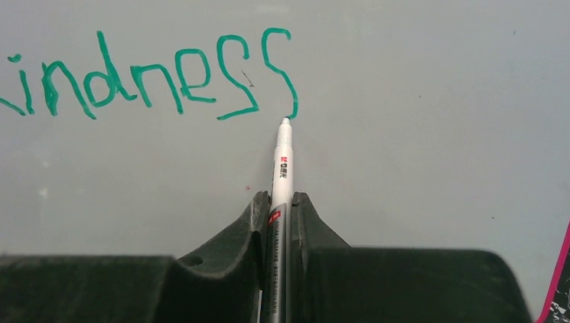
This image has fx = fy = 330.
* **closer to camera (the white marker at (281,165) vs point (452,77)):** the white marker at (281,165)
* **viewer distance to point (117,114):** 190 millimeters
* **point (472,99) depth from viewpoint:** 199 millimeters
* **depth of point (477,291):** 31 millimeters
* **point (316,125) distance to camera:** 199 millimeters
